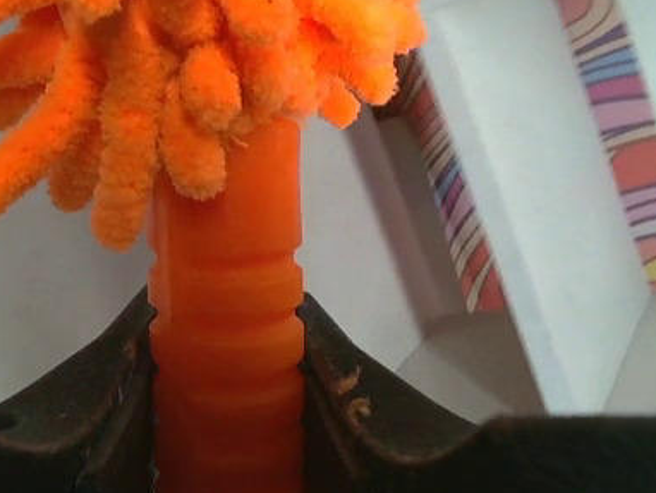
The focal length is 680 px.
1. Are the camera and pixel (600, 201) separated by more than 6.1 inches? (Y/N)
Y
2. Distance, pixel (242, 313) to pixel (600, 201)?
~29.7 centimeters
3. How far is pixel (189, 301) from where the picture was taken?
Pixel (189, 301) sits about 10.4 centimeters away.
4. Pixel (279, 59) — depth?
Pixel (279, 59) sits about 9.0 centimeters away.
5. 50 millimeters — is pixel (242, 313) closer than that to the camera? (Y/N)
N
